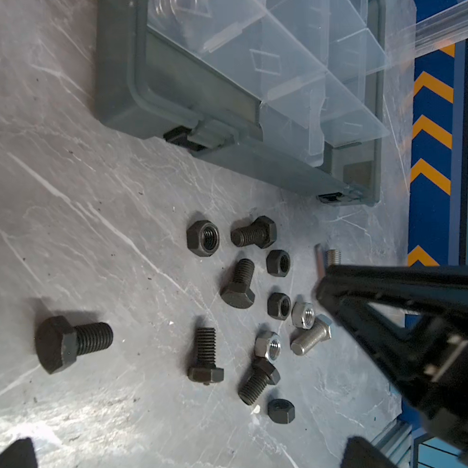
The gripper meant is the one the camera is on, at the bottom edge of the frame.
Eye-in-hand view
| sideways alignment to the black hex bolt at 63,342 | Left by 5.4 cm |
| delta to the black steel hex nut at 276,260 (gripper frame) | Right by 7.7 cm, then down by 2.6 cm, then forward by 18.9 cm |
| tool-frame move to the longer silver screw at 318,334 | Right by 13.1 cm, then down by 10.6 cm, then forward by 19.8 cm |
